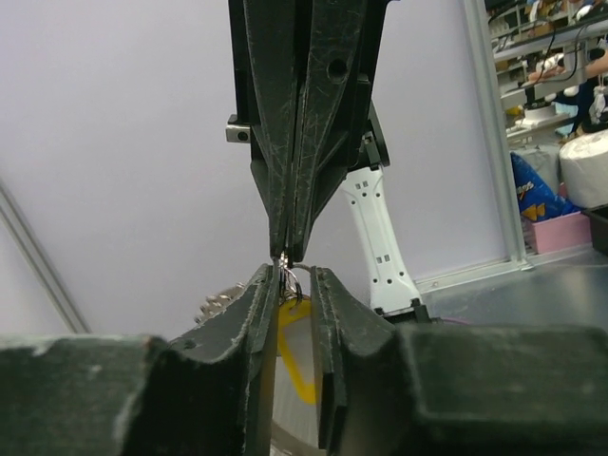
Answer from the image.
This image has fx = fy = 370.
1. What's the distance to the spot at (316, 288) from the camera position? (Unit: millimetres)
It's about 114 millimetres away.
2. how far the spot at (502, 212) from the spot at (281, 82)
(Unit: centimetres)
It's about 68.6 centimetres.
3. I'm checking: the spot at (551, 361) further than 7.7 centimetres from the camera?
No.
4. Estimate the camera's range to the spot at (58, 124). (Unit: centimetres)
The camera is 74.3 centimetres from the spot at (58, 124).
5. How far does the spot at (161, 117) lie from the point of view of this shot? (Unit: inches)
Close to 28.4 inches.
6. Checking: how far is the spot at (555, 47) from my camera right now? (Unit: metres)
The camera is 0.727 metres from the spot at (555, 47).
